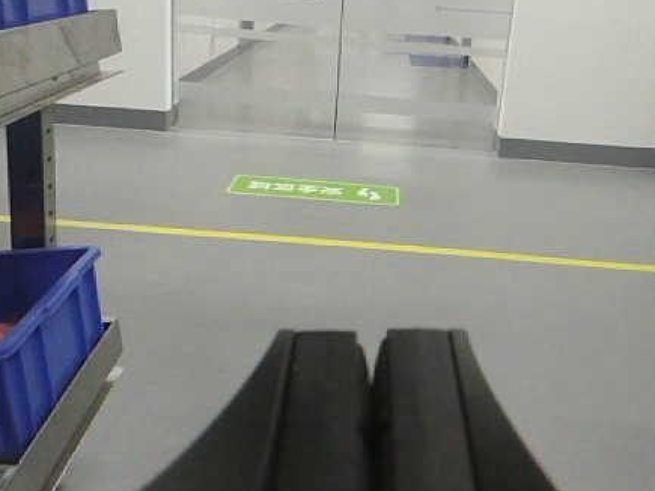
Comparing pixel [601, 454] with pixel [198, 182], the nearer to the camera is pixel [601, 454].
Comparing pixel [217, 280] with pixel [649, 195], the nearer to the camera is pixel [217, 280].
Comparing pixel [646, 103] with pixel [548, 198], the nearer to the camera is pixel [548, 198].
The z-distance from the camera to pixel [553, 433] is 1.77 meters.
